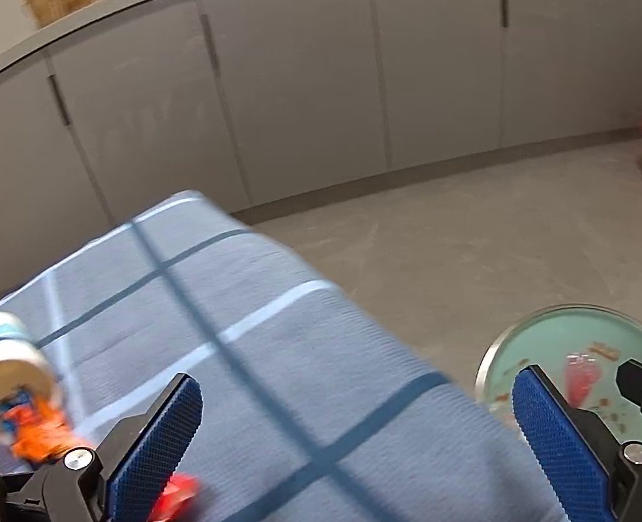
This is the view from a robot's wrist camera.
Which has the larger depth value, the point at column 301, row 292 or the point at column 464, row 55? the point at column 464, row 55
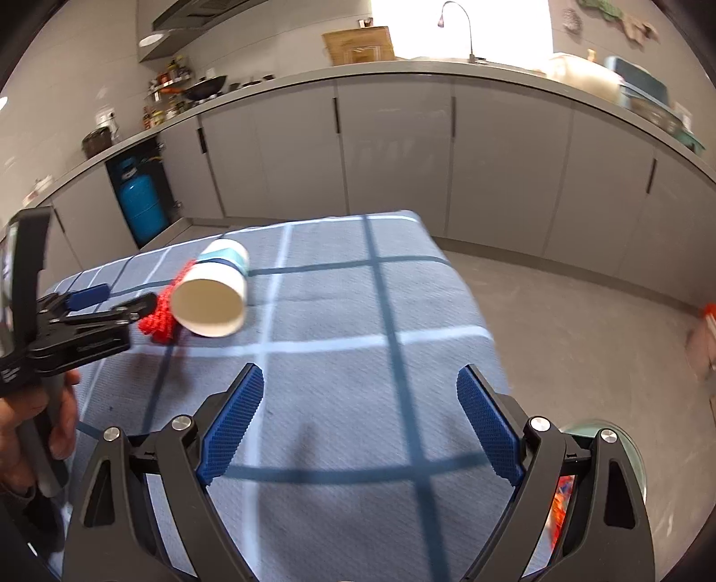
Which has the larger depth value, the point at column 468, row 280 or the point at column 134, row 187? the point at column 134, row 187
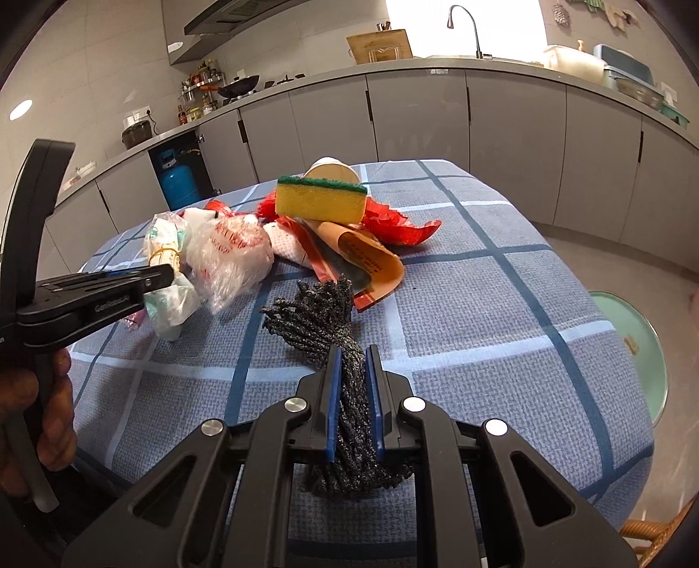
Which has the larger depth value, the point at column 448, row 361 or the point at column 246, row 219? the point at column 246, row 219
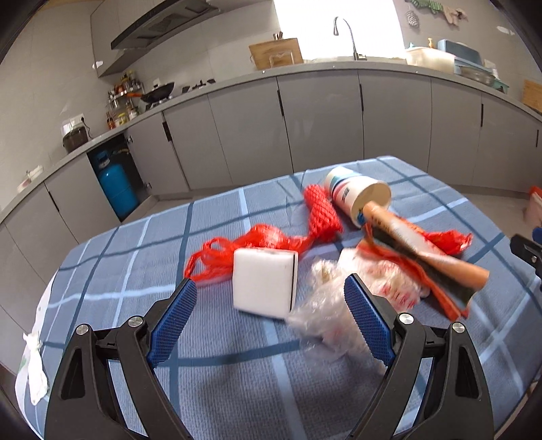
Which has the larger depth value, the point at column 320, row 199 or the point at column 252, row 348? the point at column 320, row 199
